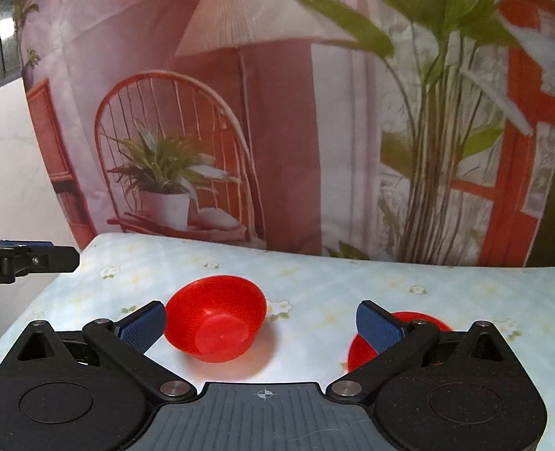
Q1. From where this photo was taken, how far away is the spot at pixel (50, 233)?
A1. It's roughly 86.4 centimeters from the lens.

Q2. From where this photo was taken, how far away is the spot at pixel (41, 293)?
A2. It's roughly 40.9 centimeters from the lens.

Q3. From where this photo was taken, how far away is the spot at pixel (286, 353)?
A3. It's roughly 30.2 centimeters from the lens.

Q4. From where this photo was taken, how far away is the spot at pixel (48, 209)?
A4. It's roughly 84.1 centimeters from the lens.

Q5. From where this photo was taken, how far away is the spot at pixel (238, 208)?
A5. It's roughly 54.6 centimeters from the lens.

